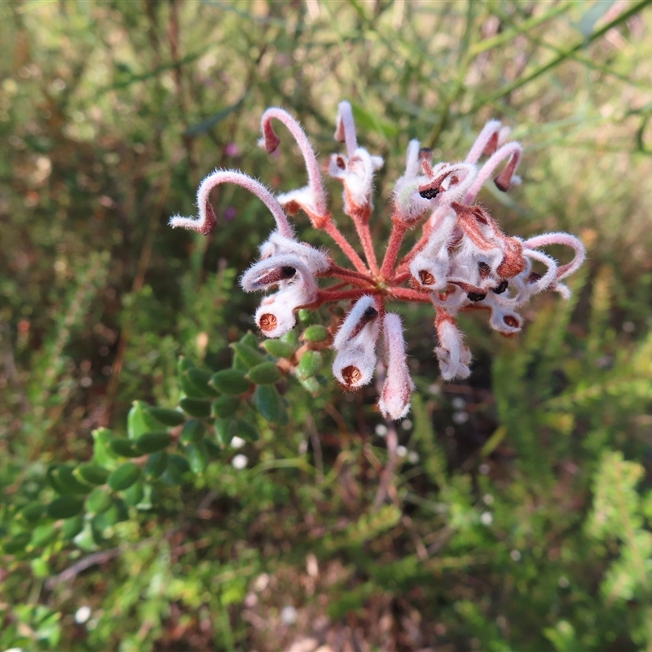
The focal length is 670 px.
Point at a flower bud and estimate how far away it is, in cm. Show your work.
Location: (395, 372)
Opposite edges: (393, 314), (397, 419)
Size in pixels = √((397 − 393)² + (419 − 314)²) = 105 px
True size ≈ 1.1 cm
Distance = focal length × true size / size in pixels = 670 × 1.1 / 105 = 7.0 cm
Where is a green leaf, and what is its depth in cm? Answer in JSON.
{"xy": [65, 481], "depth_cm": 8.9}
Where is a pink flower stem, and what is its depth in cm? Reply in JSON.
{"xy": [338, 296], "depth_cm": 7.6}
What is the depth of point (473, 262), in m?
0.071
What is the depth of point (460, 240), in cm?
7.4
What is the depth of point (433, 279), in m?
0.070
